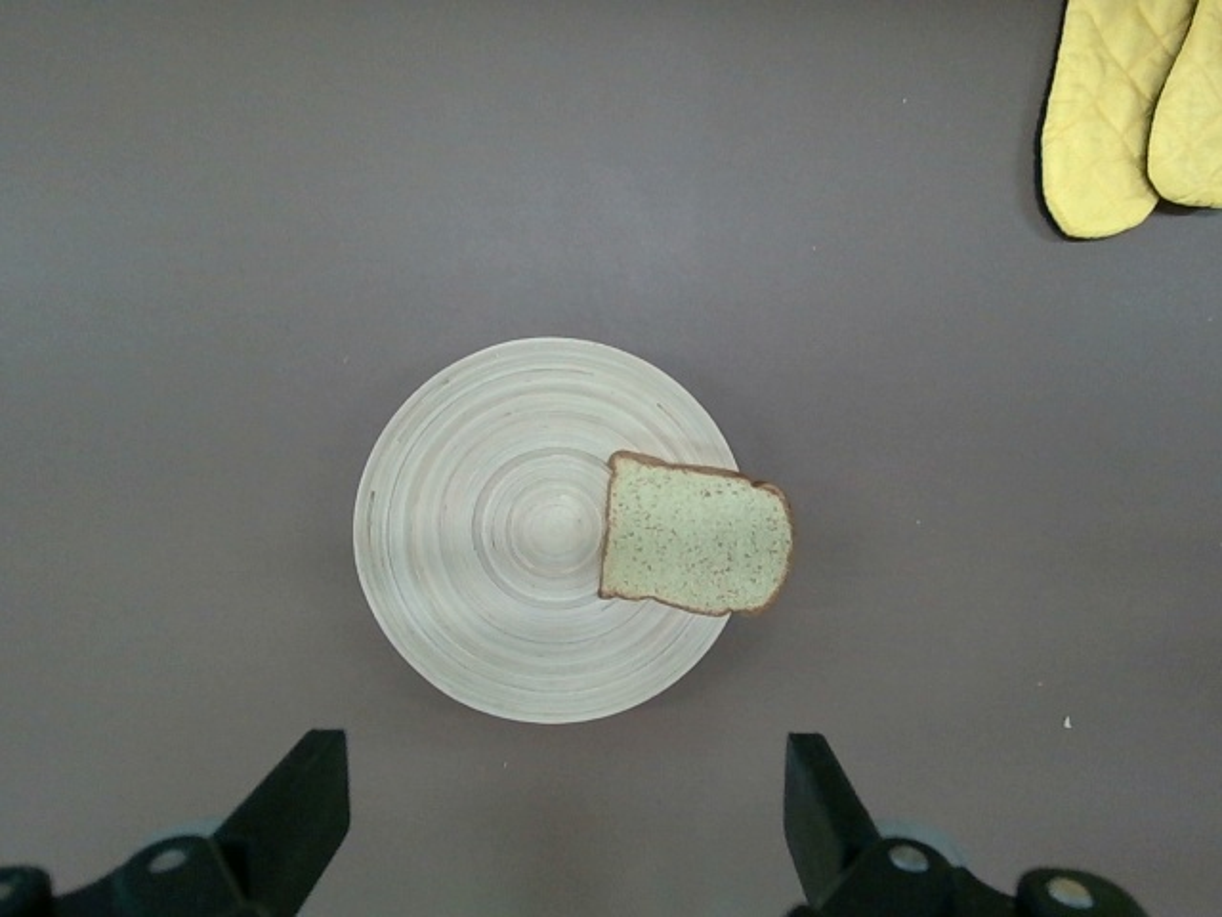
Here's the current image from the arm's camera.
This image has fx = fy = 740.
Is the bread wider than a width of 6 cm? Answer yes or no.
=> yes
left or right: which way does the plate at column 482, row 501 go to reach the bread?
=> right
